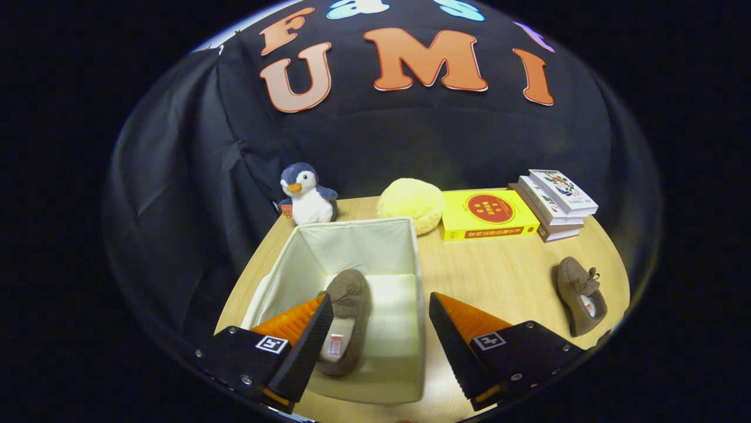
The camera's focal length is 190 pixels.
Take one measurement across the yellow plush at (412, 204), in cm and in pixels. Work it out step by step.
Actual size ≈ 15.2 cm
Opposite edges: (383, 191), (441, 217)
Size in the image = √((441 - 383)² + (217 - 191)²) = 64 px
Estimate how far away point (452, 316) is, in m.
0.099
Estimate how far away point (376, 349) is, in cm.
24.2
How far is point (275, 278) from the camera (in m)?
0.226
